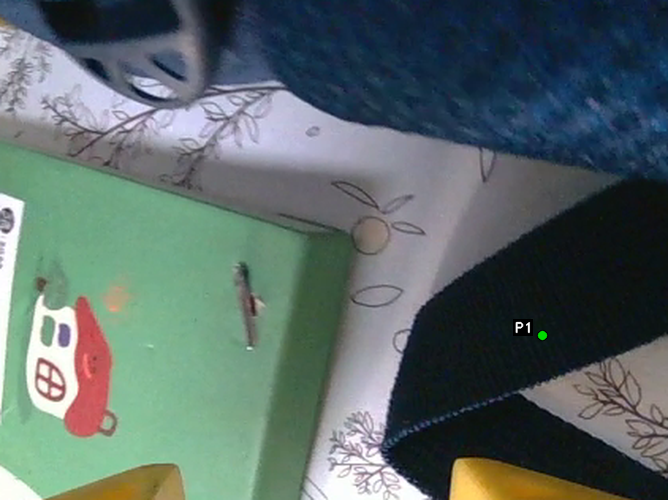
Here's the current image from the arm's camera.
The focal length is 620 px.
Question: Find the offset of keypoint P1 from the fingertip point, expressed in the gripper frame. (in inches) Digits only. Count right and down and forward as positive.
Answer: (1.4, -0.7, 0.5)

